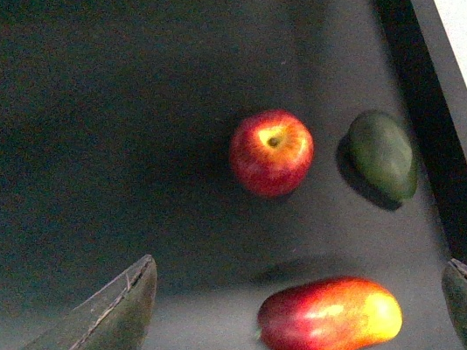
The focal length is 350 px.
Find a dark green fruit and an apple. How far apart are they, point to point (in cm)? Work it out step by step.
Dark green fruit: pixel (383, 156), depth ≈ 33.4 cm
Apple: pixel (270, 151), depth ≈ 31.0 cm
Gap across the image ≈ 10.8 cm
Depth gap = 33.4 - 31.0 = 2.4 cm
Total distance = √(gap across the image² + depth gap²) = √(10.8² + 2.4²) = 11.1 cm
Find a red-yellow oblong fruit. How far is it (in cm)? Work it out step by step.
Pixel: (331, 318)
Edges: (261, 336), (398, 302)
Size in pixels = √((398 - 261)² + (336 - 302)²) = 141 px
Actual size ≈ 11.9 cm
Depth = focal length × actual size / size in pixels = 350 × 11.9 / 141 = 29.5 cm
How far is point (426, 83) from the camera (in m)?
0.358
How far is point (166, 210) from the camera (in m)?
0.358
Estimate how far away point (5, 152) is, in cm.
37.7
